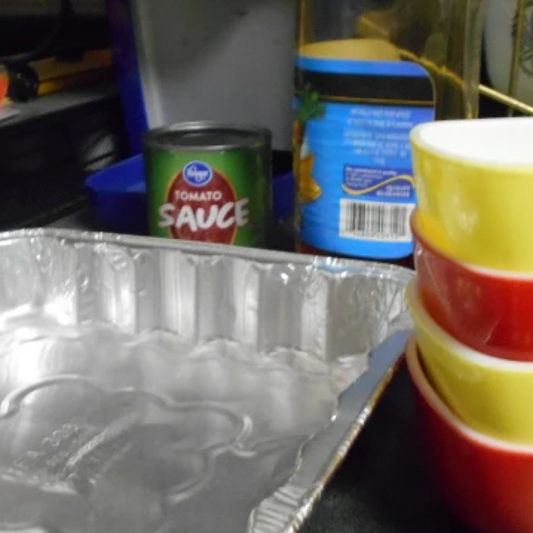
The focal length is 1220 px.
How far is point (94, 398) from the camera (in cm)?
60.3
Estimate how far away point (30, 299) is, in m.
0.668
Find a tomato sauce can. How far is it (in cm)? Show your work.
Position in the image: (210, 183)
Endpoints: (144, 150), (272, 214)
Apparent size = √((272 - 144)² + (214 - 150)²) = 143 px
Actual size ≈ 7.8 cm
Distance from the camera = focal length × actual size / apparent size = 1220 × 7.8 / 143 = 66.5 cm
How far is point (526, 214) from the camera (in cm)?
37.7
